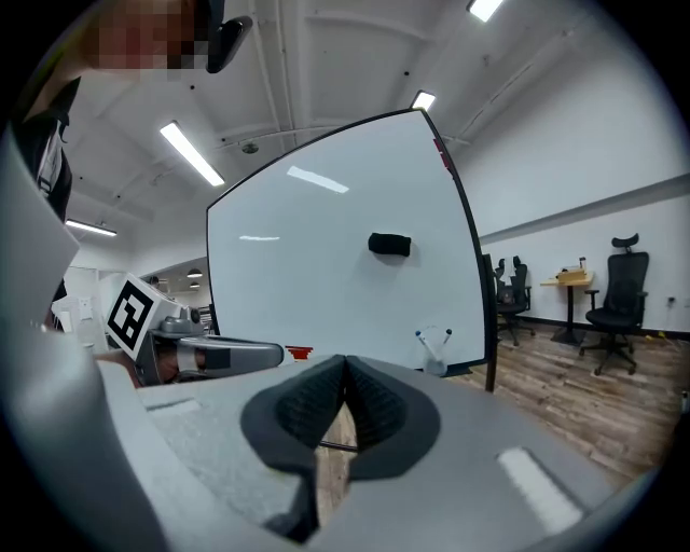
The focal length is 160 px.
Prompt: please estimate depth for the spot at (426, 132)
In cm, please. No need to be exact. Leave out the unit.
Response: 42

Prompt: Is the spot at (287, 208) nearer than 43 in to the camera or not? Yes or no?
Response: Yes.

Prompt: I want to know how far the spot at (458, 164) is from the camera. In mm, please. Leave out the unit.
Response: 2720

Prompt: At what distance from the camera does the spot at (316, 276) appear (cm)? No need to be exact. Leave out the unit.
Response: 55

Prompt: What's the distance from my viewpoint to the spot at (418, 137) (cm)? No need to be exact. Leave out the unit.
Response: 43

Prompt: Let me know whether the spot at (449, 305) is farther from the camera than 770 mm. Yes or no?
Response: No.

